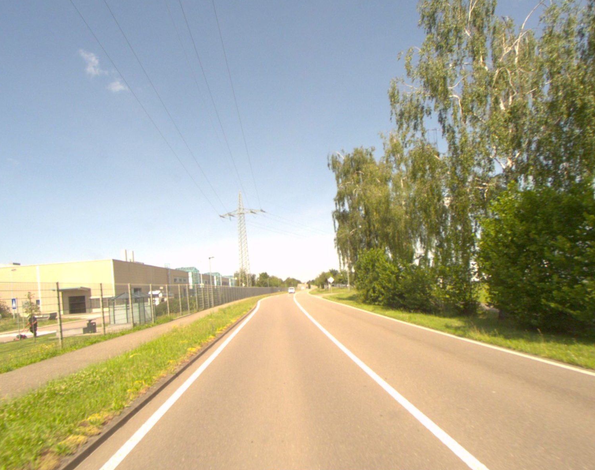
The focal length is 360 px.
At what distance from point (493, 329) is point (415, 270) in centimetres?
817

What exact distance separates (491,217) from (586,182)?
9.29 feet

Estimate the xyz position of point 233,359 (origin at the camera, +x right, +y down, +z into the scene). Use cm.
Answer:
(-153, 297, 815)

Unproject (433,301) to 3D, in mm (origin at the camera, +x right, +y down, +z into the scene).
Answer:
(6812, 3394, 18221)

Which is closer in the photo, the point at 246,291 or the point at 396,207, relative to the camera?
the point at 396,207

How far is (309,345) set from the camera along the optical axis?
9789mm

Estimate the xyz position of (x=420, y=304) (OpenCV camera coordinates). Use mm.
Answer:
(6077, 3497, 17839)

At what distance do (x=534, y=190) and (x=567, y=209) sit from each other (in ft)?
9.54

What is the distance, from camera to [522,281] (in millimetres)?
9836

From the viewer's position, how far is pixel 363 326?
14.2m

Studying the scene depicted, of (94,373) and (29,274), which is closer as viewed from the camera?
(94,373)

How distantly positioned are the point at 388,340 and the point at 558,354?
4075 millimetres

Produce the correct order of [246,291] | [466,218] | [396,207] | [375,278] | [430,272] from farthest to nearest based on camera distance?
1. [246,291]
2. [375,278]
3. [396,207]
4. [430,272]
5. [466,218]

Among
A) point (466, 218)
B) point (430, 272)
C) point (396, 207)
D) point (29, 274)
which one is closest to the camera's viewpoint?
point (466, 218)

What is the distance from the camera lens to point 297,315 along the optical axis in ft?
65.8

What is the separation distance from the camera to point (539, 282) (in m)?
9.66

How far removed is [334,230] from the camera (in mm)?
37594

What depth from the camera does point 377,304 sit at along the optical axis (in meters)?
25.7

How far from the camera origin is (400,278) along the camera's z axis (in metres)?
21.9

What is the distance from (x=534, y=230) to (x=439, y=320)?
594 cm

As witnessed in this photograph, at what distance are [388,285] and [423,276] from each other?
11.8 feet

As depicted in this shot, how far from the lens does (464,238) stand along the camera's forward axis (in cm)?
1475

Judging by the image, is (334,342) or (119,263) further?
(119,263)
